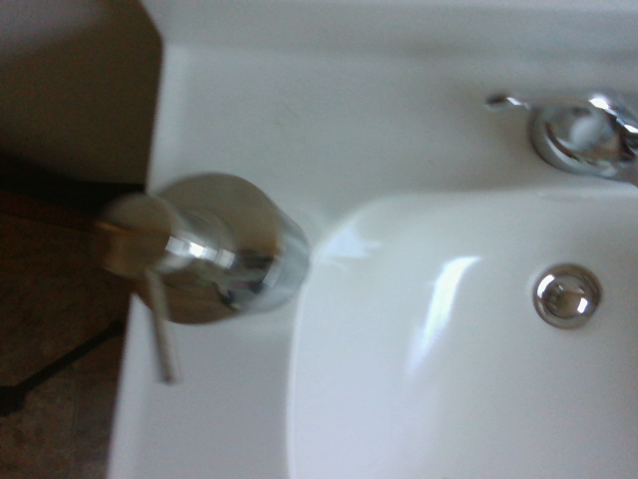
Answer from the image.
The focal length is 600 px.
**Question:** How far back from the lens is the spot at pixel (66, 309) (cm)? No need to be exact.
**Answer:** Close to 118cm.

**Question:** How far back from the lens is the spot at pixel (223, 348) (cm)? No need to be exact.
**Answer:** Close to 38cm.

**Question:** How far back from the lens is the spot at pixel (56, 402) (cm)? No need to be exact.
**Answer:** Close to 116cm.

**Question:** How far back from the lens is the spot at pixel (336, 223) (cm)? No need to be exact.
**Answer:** Close to 37cm.

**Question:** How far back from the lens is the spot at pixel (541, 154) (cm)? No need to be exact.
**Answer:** Close to 37cm.

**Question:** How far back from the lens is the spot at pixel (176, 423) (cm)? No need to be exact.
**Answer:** Close to 38cm.

